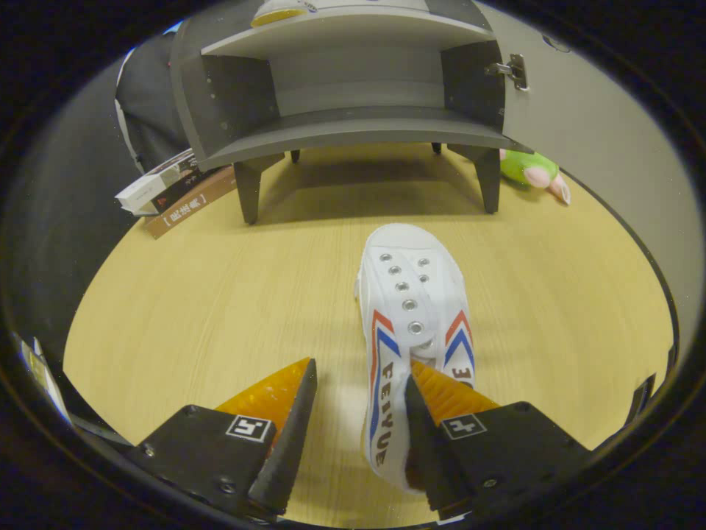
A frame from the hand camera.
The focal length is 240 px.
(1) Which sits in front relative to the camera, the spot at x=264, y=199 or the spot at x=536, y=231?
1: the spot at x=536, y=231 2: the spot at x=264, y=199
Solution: 1
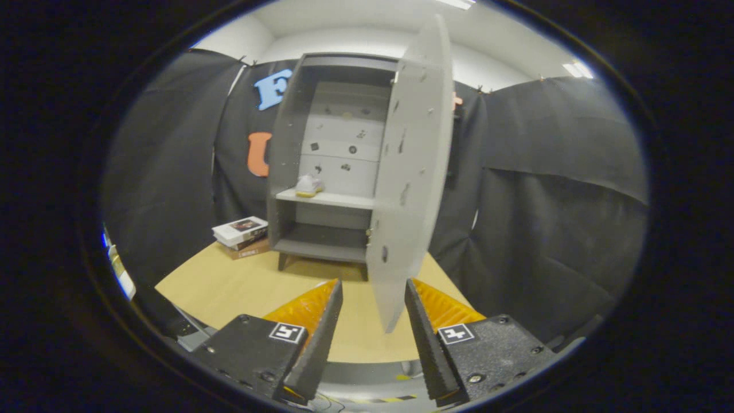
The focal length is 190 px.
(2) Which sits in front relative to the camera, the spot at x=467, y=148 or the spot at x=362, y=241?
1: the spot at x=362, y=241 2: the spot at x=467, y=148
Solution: 1
